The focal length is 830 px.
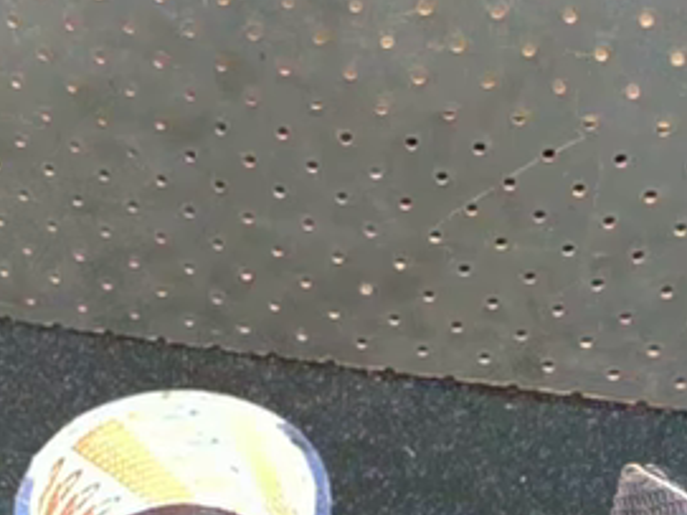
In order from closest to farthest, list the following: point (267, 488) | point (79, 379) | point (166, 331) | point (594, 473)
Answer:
point (267, 488)
point (594, 473)
point (79, 379)
point (166, 331)

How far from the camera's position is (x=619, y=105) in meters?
0.321

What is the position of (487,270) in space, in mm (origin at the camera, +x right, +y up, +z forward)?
(57, -5, 351)

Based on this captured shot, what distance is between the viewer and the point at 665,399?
36.4 cm

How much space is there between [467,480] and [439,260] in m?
0.088

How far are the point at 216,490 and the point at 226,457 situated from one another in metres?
0.020

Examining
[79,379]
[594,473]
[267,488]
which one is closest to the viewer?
[267,488]

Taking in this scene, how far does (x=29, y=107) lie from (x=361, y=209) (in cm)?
15.0

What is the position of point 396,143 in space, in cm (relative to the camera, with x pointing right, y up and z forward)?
(2.0, 4.5, 33.5)

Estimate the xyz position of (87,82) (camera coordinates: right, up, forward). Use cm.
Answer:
(-10.8, 7.4, 33.7)

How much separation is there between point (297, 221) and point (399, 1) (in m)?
0.098

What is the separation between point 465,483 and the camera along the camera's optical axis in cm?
32.2

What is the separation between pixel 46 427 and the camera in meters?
0.329

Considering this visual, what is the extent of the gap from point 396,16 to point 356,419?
0.161 meters

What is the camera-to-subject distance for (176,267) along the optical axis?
0.366 meters

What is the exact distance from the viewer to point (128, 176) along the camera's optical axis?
1.154ft

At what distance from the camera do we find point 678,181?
1.082ft

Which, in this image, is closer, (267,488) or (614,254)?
(267,488)

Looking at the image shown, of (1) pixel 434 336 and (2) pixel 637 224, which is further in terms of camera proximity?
(1) pixel 434 336

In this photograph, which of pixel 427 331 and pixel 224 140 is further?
pixel 427 331

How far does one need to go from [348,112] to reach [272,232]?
0.061 metres

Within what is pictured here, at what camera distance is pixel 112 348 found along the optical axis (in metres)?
0.376

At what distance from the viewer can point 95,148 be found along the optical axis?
1.143 feet
